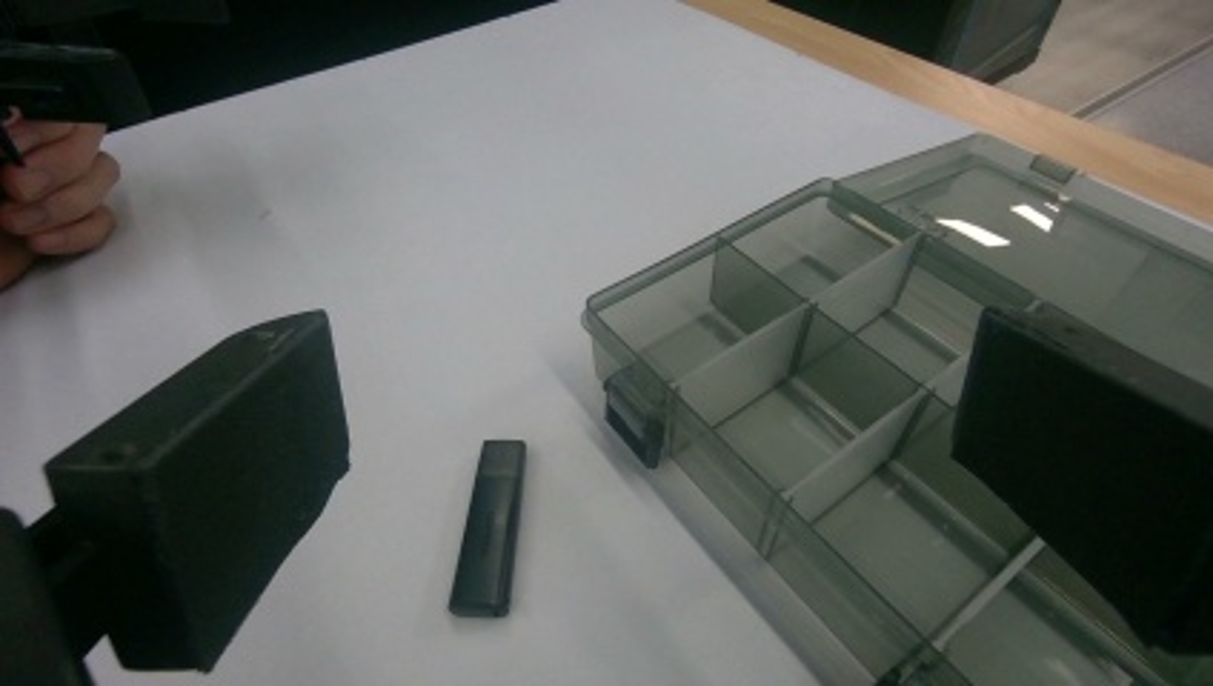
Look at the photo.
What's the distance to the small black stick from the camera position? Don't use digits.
Twenty centimetres.
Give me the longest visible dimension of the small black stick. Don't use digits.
Six centimetres.
